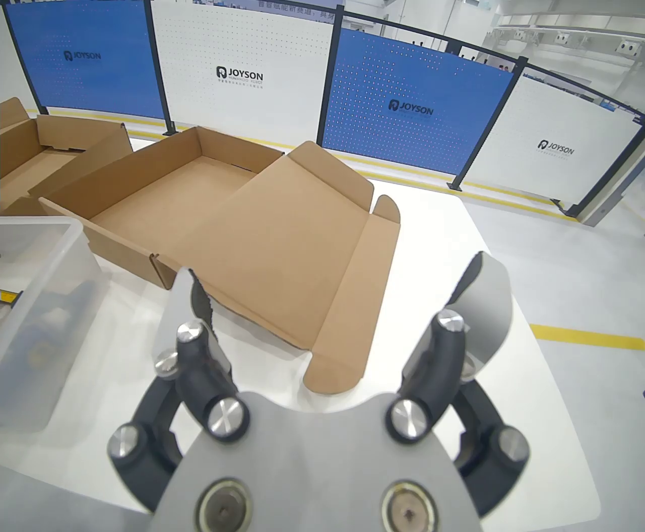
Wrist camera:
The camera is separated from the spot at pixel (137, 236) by 35.5 cm.
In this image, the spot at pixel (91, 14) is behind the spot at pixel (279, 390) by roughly 143.7 cm.
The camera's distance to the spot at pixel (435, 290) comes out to 37.9 cm.
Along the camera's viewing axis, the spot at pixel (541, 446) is 24.5 cm out.
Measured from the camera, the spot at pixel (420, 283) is 38.5 cm away.
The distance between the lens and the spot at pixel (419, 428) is 5.4 cm.
